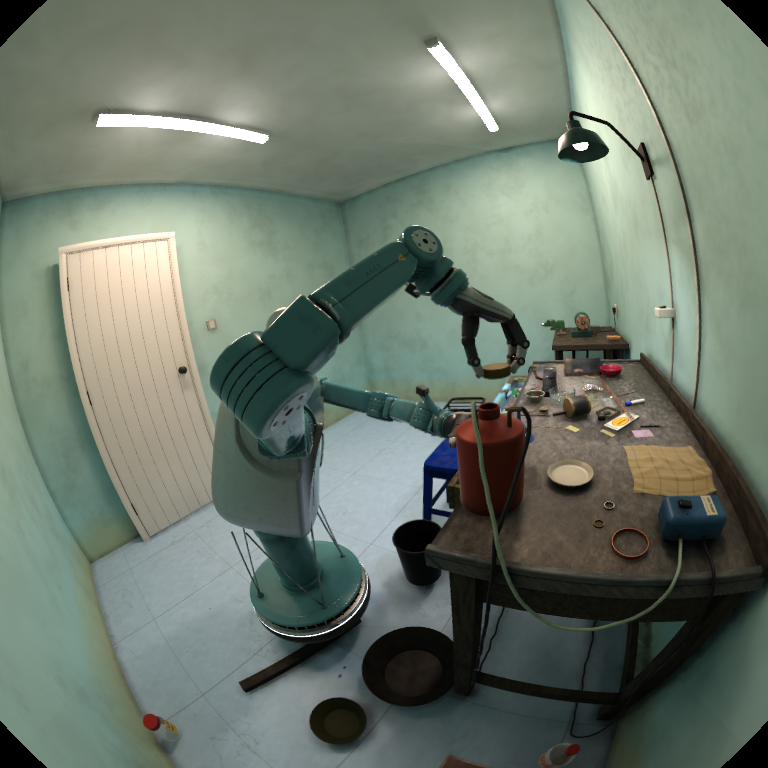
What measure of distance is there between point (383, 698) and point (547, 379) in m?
1.275

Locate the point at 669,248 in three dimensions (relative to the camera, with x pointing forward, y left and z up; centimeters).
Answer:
(61.2, -91.4, 43.4)

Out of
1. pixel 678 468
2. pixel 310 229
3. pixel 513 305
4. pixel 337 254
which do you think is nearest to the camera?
pixel 678 468

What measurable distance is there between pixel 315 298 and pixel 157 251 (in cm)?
218.6

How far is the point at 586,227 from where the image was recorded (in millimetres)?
2045

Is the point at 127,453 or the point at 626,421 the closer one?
the point at 626,421

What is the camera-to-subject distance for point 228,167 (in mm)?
1801

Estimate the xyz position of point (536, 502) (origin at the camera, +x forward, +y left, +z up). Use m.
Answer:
(0.494, -0.283, -0.220)

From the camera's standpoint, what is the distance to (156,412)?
1.696 metres

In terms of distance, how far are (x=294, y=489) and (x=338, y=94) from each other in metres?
2.086

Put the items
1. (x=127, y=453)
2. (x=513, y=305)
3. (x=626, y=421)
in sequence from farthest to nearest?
(x=513, y=305) → (x=127, y=453) → (x=626, y=421)

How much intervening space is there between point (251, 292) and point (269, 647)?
100.23 inches

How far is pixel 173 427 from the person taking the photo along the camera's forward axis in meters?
1.800

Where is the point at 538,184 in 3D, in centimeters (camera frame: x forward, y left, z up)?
(213.8, -140.2, 181.1)

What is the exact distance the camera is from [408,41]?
842 millimetres

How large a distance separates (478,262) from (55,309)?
347.9 centimetres

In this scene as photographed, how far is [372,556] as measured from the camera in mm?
1360

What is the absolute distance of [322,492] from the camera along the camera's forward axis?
2.016 metres

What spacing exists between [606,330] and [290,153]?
2830mm

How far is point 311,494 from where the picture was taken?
76.8 cm

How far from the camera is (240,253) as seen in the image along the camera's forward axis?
7.602 feet

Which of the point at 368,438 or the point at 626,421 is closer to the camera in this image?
the point at 626,421

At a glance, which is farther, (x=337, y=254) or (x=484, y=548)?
(x=337, y=254)
